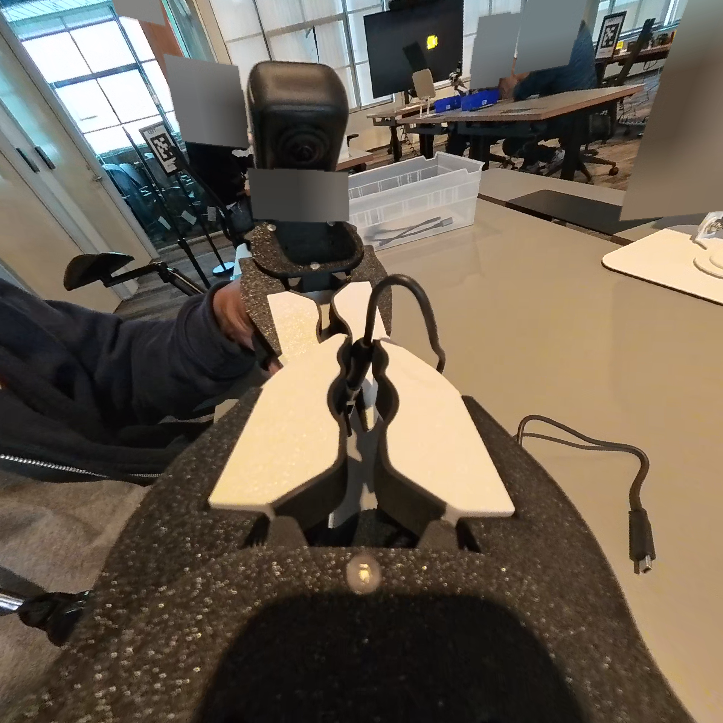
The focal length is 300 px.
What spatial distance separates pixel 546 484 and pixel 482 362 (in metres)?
0.260

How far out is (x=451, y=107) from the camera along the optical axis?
3349 millimetres

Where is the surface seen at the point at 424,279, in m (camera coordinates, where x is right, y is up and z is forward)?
(0.097, 0.127, 0.468)

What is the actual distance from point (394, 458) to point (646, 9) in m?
7.829

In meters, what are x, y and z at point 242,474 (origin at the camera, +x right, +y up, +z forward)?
(-0.027, -0.026, 0.069)

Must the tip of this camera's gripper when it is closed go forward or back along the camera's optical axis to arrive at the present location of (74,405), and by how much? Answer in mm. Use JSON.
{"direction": "forward", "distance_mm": 154}

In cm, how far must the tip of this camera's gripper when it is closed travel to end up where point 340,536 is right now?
15.1

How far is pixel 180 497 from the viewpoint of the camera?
0.064 metres

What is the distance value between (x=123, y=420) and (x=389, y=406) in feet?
1.316

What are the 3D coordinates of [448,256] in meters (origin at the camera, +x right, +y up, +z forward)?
(0.146, 0.177, 0.510)

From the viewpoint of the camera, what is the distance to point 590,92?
2115mm

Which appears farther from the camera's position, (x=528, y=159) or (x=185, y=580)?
(x=528, y=159)

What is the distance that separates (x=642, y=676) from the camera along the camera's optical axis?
44 mm

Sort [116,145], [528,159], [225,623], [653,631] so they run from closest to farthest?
1. [225,623]
2. [653,631]
3. [528,159]
4. [116,145]

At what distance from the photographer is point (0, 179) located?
6.785 feet

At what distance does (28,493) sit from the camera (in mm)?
226

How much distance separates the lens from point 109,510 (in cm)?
25.5

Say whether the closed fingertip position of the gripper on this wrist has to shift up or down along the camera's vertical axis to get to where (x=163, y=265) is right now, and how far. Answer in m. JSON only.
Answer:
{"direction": "up", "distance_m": 0.184}

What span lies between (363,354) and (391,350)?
0.026 metres

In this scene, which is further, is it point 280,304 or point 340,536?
point 340,536

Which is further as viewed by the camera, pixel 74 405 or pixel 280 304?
pixel 74 405

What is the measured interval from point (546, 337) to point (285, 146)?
0.994 ft

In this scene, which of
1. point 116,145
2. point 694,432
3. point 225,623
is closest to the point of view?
point 225,623

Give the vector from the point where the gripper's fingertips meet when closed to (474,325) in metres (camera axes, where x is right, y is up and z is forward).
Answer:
(0.135, 0.035, 0.218)

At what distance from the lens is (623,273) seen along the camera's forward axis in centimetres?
37.7

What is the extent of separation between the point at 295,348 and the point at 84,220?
3613 mm

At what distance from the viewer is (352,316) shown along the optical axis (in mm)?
180
